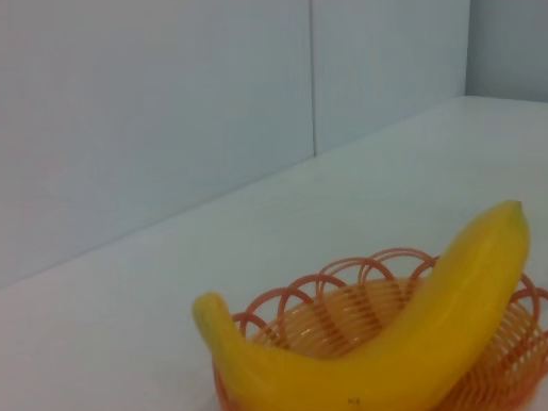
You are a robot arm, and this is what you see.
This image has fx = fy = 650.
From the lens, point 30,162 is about 44.4 cm away.
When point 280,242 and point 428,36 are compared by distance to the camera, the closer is point 280,242.
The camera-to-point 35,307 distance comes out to 42.7 cm.
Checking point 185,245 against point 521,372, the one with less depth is point 521,372.
